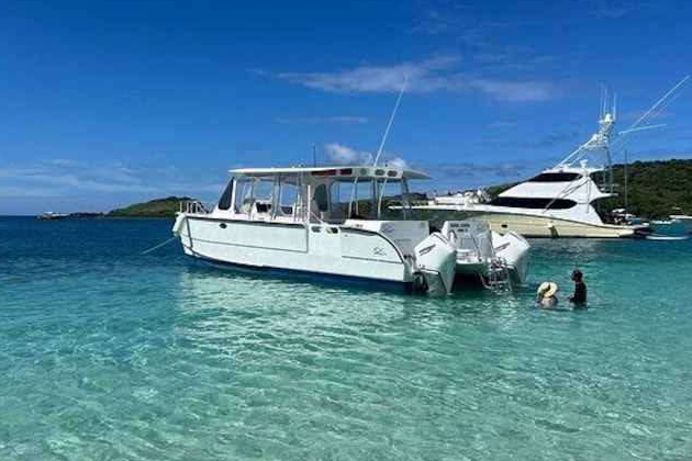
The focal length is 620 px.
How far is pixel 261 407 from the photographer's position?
808cm

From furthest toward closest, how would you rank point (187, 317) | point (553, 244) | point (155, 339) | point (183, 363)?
point (553, 244) → point (187, 317) → point (155, 339) → point (183, 363)

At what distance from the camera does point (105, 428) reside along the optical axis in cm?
738

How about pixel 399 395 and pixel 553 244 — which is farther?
pixel 553 244

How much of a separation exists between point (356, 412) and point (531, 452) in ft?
7.49

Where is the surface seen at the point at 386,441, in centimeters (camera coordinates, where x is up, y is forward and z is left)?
(-235, 689, -45)

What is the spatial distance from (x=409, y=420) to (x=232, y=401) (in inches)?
95.9

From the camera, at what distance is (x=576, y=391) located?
868 cm

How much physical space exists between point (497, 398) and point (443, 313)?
7.02 m

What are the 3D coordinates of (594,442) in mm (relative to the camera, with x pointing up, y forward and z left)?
(-2356, 6784, -2760)

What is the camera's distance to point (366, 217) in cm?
2145

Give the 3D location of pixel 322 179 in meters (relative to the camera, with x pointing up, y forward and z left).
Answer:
(1.81, 21.93, 0.82)

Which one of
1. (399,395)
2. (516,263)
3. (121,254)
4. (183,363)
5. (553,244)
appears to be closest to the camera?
(399,395)

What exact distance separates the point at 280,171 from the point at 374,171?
3.63 m

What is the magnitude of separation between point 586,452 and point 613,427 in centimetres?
97

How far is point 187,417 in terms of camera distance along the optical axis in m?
7.72

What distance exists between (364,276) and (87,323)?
8.17 meters

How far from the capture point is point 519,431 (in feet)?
23.4

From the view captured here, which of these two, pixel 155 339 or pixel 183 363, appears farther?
pixel 155 339

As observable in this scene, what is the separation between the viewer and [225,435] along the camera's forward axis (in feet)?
23.4

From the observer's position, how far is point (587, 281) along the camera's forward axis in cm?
2336

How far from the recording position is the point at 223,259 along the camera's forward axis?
2512 cm

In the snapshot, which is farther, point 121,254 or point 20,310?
point 121,254
